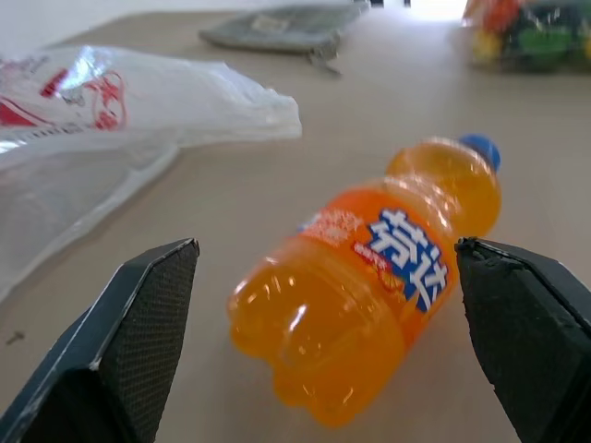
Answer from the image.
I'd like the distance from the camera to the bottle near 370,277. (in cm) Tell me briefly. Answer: From the lens, the bottle near 370,277 is about 12 centimeters away.
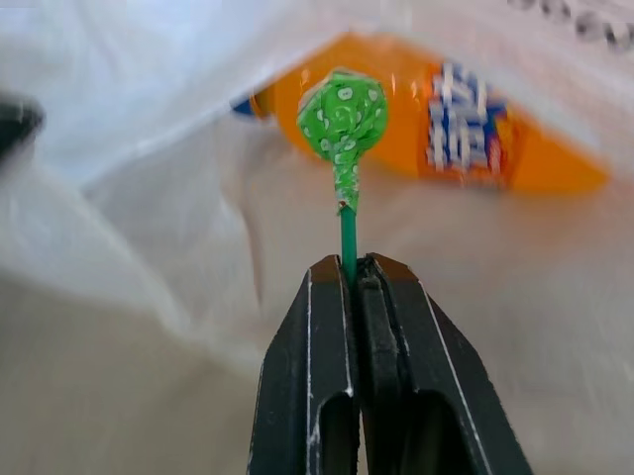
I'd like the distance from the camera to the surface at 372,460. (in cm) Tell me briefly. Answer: From the lens, the surface at 372,460 is about 6 centimeters away.
